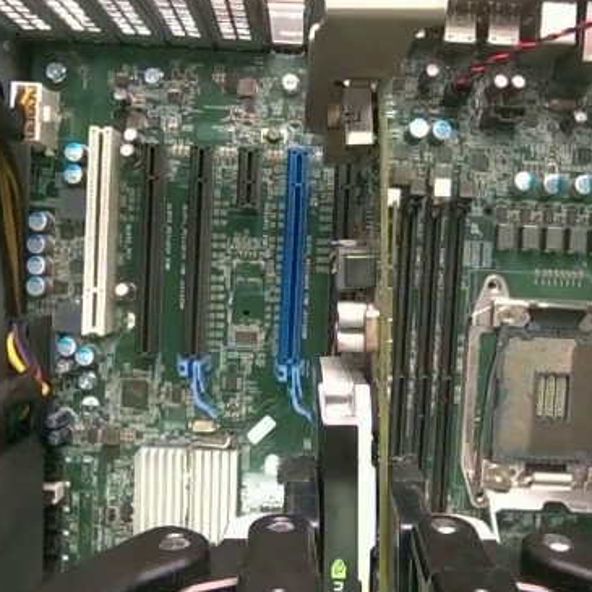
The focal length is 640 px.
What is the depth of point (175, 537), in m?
0.101
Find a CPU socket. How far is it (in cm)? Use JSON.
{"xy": [550, 396], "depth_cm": 28.0}
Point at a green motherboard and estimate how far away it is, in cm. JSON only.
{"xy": [219, 292], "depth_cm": 27.7}
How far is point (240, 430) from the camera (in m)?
0.279
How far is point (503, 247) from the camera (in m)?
0.275
